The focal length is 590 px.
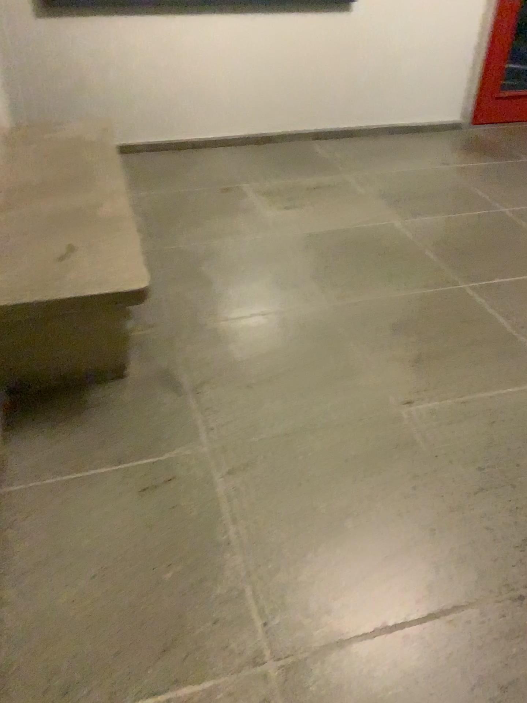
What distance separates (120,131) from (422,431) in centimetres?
295

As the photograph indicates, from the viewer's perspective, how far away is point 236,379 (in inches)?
84.2

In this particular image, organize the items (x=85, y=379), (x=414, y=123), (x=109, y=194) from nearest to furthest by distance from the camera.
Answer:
1. (x=85, y=379)
2. (x=109, y=194)
3. (x=414, y=123)

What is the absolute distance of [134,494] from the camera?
172 centimetres

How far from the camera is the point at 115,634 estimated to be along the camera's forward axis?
54.5 inches

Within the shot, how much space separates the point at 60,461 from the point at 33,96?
2728 mm

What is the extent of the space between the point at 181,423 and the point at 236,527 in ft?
1.49

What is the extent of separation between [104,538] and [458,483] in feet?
3.43

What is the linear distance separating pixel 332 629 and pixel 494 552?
508 millimetres

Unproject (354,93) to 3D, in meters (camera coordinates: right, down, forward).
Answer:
(0.66, -1.80, 4.20)

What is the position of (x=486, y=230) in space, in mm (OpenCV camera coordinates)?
(1216, -616, 3186)

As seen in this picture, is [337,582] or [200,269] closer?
[337,582]

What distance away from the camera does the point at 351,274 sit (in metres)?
2.77

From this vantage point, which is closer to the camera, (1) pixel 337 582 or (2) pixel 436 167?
(1) pixel 337 582

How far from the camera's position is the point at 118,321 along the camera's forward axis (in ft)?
6.48

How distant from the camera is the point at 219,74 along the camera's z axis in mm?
3863

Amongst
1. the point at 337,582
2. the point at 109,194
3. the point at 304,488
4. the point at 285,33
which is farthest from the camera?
the point at 285,33

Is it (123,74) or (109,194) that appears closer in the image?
(109,194)

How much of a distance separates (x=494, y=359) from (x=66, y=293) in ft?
5.20

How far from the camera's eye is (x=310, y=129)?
14.0 ft

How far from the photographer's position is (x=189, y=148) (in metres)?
4.05

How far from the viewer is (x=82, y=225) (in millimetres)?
2094

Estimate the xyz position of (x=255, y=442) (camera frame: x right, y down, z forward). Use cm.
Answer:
(-2, 32, 189)
